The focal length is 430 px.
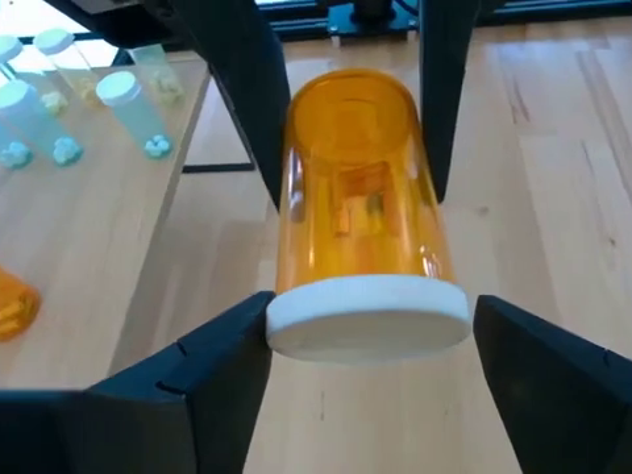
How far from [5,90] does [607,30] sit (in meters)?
0.679

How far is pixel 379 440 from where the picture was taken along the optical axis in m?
0.336

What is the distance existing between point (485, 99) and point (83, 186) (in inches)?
17.61

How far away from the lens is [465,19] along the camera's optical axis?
11.2 centimetres

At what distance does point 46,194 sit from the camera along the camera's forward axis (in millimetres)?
331

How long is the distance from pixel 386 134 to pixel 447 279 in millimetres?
41

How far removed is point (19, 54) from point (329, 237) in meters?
0.360

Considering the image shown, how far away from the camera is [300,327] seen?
0.087 metres

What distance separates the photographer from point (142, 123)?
308mm

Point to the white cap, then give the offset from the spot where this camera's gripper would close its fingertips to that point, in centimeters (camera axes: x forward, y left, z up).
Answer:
[368, 316], offset (-2.6, 0.6, 0.5)

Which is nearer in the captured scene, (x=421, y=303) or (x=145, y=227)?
(x=421, y=303)

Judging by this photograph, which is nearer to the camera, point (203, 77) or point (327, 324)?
point (327, 324)

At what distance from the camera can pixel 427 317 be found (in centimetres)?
8.4

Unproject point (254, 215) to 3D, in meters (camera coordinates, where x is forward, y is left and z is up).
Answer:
(0.478, 0.067, 0.024)

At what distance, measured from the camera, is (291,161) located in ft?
0.382

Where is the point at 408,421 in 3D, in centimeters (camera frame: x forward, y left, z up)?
(34.0, -7.5, -15.0)

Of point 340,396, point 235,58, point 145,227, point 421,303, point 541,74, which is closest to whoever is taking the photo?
point 421,303

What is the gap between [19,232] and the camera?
0.315 meters
